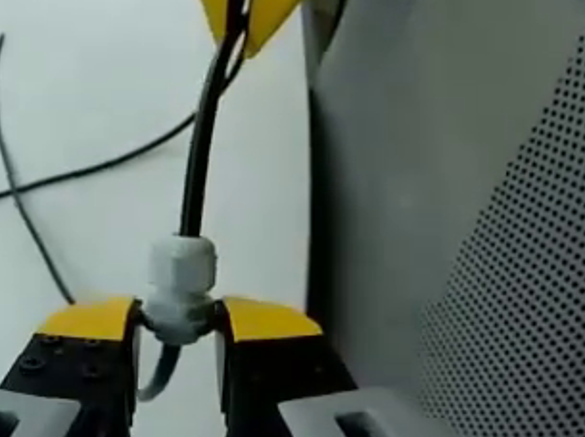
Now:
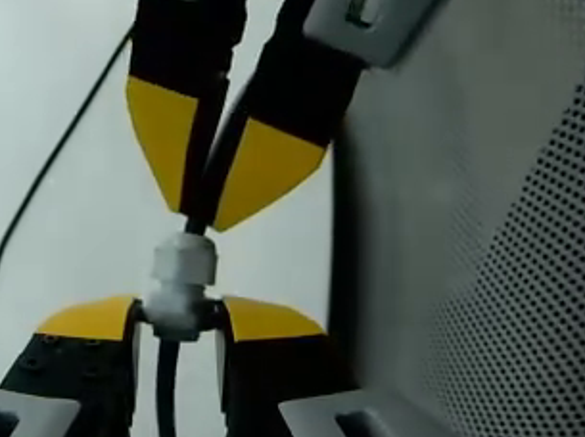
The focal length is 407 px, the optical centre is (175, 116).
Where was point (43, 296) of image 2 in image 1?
[13, 282]
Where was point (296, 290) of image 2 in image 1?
[276, 285]
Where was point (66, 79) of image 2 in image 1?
[42, 66]
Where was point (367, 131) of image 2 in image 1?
[345, 123]
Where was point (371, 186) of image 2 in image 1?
[348, 177]
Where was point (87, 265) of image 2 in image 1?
[59, 251]
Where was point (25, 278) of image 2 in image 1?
out of view
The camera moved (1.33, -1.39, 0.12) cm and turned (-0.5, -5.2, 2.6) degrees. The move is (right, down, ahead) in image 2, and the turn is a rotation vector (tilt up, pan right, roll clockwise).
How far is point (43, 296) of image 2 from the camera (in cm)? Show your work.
Same point in image 1: (13, 282)
Lens distortion: too large to triangulate
Depth ≈ 33.8 cm
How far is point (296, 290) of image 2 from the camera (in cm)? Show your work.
Same point in image 1: (276, 285)
Lens distortion: too large to triangulate
Depth ≈ 24.9 cm
